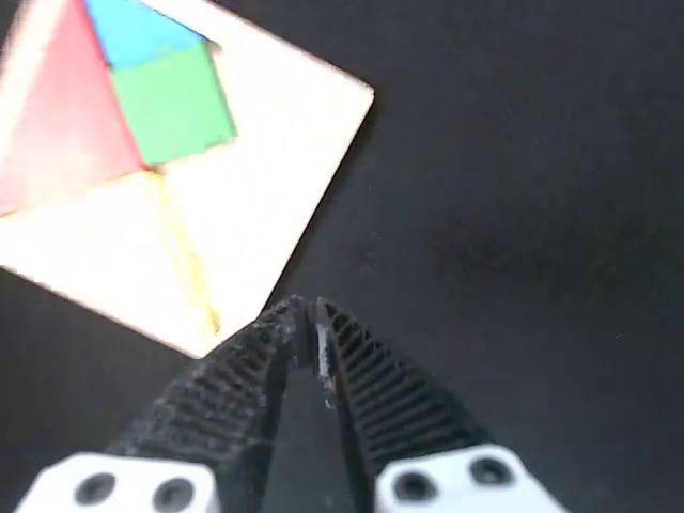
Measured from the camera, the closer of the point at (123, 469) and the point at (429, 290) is the point at (123, 469).
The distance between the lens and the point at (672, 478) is nine inches.
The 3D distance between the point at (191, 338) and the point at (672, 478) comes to nine inches.
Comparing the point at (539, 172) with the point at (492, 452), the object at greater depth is the point at (539, 172).
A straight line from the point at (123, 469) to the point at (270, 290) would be five inches long.
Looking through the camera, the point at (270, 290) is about eight inches away.
